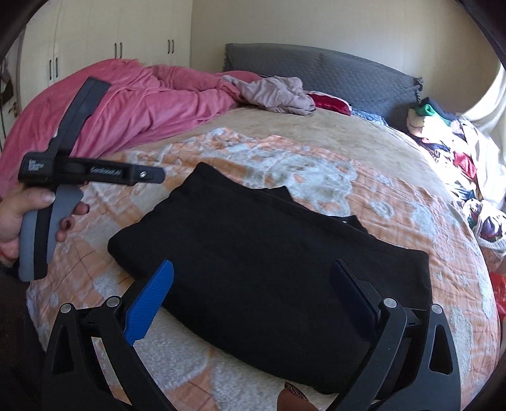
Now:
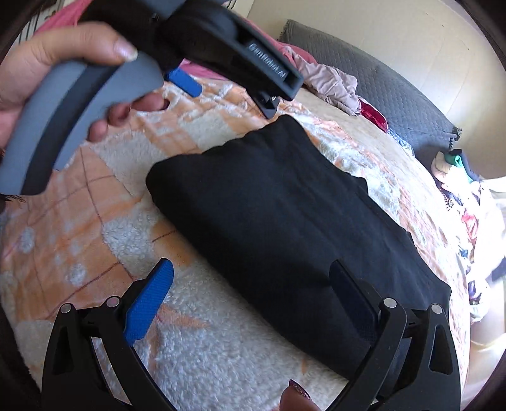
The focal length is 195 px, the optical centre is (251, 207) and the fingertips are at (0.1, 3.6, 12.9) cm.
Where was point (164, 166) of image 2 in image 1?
[115, 239]
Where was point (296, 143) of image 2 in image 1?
[210, 183]
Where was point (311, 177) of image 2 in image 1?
[223, 209]
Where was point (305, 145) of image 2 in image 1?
[219, 182]
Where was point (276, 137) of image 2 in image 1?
[192, 185]
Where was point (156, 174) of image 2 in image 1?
[111, 245]
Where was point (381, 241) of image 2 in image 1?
[303, 240]
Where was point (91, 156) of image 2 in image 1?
[79, 242]
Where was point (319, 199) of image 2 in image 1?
[233, 226]
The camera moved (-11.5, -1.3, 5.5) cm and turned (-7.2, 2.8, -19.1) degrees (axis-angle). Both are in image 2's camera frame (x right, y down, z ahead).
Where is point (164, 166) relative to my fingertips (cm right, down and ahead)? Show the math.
Match in image 1: (115, 239)
Lens distortion: too large to triangulate
Depth by eye ≈ 13.5 cm
Right of the camera ≈ -6.6 cm
Down from the camera ≈ -3.1 cm
From the fingertips = (right, down, depth) − fingertips = (-6.6, -3.1, 13.5) − (0.1, 3.6, 12.9) = (-6.7, -6.7, 0.6) cm
Between the fingers? no
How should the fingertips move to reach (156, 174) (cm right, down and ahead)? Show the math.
Match in image 1: (111, 245)
Lens distortion: too large to triangulate
Depth by eye ≈ 13.5 cm
Right of the camera ≈ -7.3 cm
Down from the camera ≈ -2.6 cm
From the fingertips = (right, down, depth) − fingertips = (-7.3, -2.6, 13.5) − (0.1, 3.6, 12.9) = (-7.4, -6.2, 0.6) cm
Between the fingers? no
